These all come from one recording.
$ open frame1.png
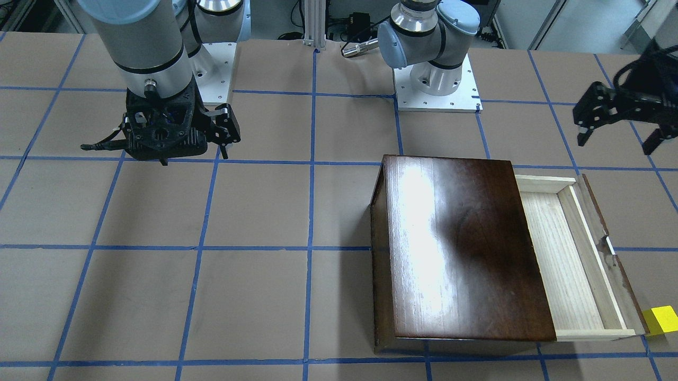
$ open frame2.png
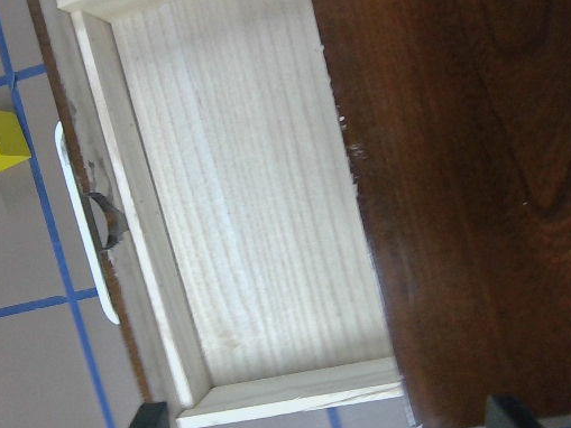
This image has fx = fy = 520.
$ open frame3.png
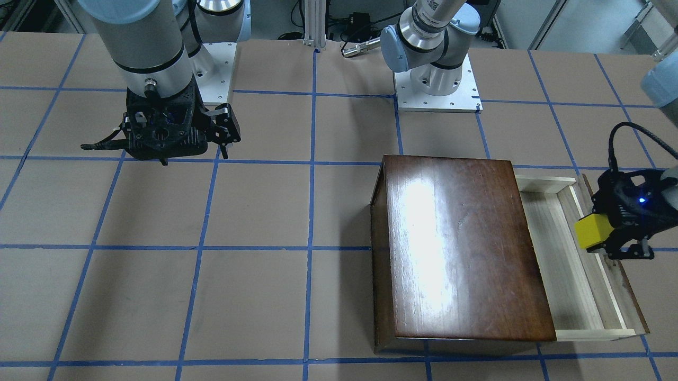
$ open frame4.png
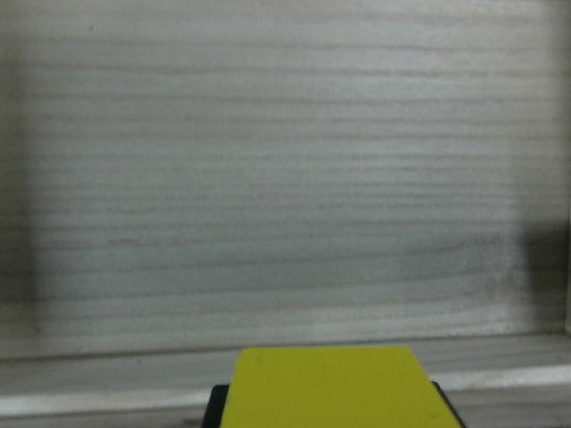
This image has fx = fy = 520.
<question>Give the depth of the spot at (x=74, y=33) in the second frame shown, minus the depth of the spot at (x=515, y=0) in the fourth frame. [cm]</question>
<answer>20.3 cm</answer>
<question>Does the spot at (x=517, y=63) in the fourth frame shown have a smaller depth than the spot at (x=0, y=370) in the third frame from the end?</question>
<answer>yep</answer>
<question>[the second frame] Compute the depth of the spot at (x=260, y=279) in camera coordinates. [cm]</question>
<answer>about 45.2 cm</answer>
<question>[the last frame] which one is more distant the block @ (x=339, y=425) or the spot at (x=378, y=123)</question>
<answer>the spot at (x=378, y=123)</answer>
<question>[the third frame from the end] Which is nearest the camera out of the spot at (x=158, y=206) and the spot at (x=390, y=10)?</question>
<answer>the spot at (x=390, y=10)</answer>
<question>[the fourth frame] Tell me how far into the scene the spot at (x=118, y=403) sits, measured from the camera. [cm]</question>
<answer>about 17.7 cm</answer>
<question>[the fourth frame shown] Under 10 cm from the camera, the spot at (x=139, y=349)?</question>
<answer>nope</answer>
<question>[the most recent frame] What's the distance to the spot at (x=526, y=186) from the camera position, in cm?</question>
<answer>about 22.9 cm</answer>
